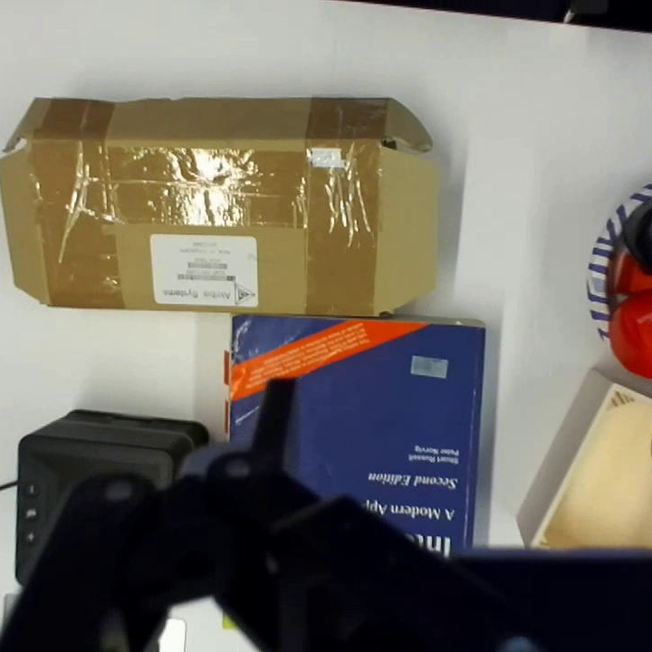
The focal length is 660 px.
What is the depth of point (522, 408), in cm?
51.9
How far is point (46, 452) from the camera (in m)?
0.50
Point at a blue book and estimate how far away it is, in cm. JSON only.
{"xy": [388, 372], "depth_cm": 48.3}
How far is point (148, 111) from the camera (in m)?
0.46
